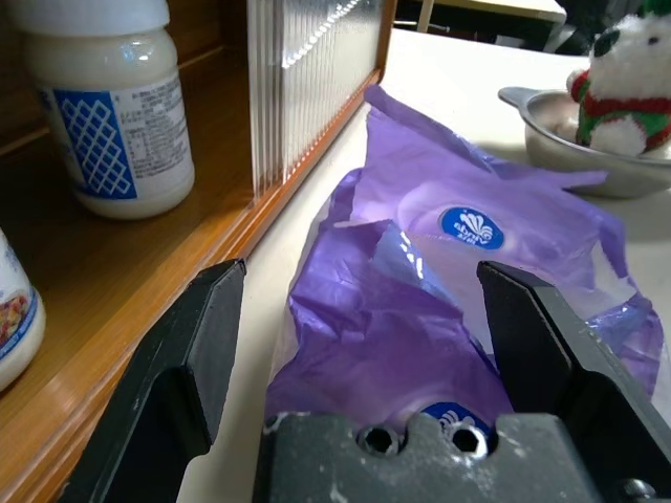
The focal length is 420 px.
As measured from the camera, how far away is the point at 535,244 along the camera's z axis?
15.0 centimetres

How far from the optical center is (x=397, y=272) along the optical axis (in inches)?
4.77

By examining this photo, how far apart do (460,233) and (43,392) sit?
15.6cm

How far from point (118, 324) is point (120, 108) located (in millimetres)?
93

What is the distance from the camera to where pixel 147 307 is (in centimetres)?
17.0

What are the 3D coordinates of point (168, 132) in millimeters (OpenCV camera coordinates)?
(-80, -57, 198)

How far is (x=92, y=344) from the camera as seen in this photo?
155mm

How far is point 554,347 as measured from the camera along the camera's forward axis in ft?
0.243

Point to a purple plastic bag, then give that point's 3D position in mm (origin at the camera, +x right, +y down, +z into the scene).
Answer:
(440, 293), at (29, 12, 116)

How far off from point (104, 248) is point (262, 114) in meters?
0.099

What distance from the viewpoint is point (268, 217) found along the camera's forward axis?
0.219m

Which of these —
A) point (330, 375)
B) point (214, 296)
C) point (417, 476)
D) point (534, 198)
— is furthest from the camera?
point (534, 198)

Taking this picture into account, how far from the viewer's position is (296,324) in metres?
0.116

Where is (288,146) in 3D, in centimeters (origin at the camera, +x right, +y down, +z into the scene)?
(-2.5, -5.7, 22.7)

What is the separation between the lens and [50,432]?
128 mm

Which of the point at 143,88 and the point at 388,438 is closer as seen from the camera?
the point at 388,438

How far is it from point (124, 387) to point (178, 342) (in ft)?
0.035

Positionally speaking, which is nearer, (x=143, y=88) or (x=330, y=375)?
(x=330, y=375)
